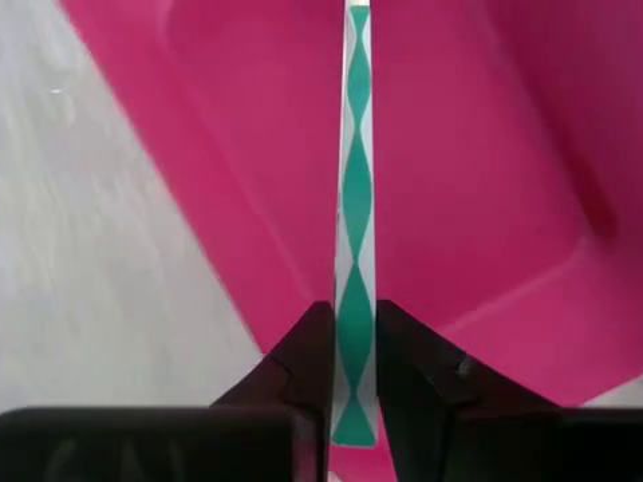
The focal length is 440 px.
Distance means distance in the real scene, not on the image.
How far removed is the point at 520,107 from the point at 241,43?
109 millimetres

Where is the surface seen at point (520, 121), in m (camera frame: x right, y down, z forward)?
(0.075, -0.045, 0.166)

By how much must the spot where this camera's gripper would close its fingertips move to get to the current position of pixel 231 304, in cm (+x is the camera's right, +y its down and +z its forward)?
(-4.4, 0.7, 6.9)

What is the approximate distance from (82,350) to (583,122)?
8.20 inches

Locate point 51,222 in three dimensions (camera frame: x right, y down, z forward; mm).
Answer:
(-113, -8, 176)

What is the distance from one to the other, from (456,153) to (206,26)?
0.355ft

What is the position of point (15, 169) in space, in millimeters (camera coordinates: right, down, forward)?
(-127, -30, 175)

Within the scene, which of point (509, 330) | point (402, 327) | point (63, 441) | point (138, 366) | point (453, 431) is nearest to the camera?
point (63, 441)

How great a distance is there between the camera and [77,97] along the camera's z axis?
172 millimetres

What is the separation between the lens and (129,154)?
0.570ft

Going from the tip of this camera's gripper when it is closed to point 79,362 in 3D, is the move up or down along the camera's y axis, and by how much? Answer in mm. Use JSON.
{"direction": "down", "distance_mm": 33}

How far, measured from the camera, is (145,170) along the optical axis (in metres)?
0.174

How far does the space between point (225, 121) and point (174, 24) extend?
0.136 feet

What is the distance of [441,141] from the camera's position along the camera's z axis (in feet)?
0.552

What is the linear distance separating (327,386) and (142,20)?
0.164 metres

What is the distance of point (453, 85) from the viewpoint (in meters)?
0.166

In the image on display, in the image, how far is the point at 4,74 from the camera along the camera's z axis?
17.2cm

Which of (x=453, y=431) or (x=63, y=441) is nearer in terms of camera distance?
(x=63, y=441)

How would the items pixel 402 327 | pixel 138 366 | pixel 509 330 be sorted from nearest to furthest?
1. pixel 402 327
2. pixel 509 330
3. pixel 138 366

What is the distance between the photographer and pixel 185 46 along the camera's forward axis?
166 mm

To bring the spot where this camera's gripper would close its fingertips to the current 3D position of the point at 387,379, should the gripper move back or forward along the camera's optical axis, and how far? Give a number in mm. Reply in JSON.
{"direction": "back", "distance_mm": 23}

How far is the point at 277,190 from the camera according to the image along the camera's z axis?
0.559ft

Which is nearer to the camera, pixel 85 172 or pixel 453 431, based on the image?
pixel 453 431

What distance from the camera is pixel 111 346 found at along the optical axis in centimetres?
17.9

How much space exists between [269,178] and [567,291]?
0.117 meters

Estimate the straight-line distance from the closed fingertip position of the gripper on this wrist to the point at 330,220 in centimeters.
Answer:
6.8
